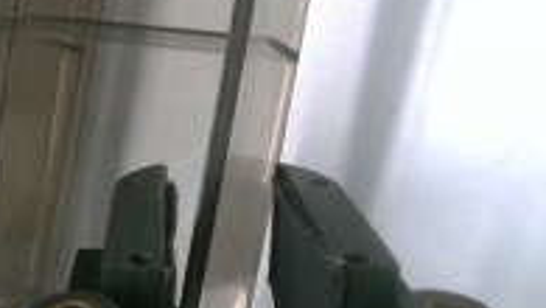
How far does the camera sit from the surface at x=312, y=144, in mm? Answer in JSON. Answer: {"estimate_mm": 144}
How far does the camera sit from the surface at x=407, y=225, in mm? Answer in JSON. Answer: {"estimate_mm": 137}
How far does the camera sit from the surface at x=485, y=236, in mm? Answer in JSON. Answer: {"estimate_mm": 131}
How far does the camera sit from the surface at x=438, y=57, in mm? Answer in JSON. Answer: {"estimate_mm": 135}
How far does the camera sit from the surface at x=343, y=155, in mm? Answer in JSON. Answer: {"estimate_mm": 142}
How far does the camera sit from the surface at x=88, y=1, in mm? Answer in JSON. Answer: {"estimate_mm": 157}
